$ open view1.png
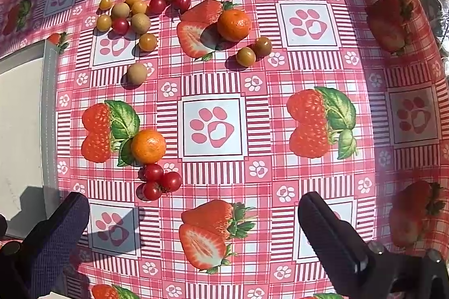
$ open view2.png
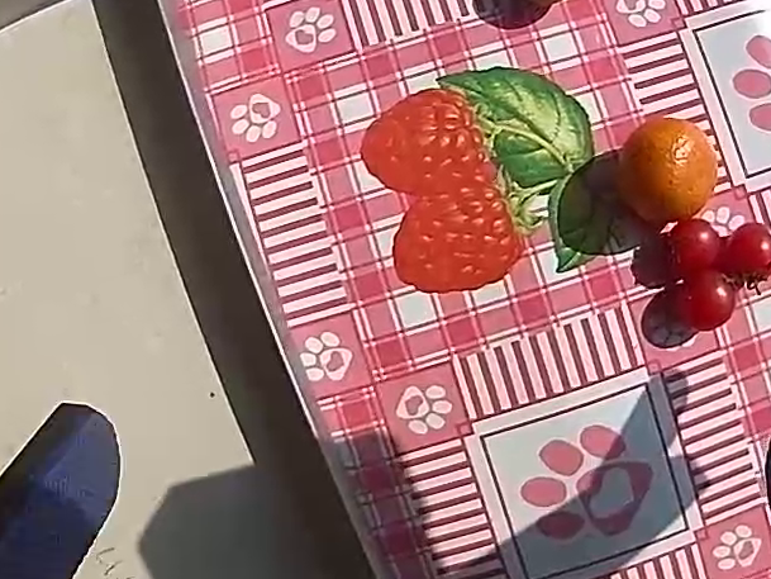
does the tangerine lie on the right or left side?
right

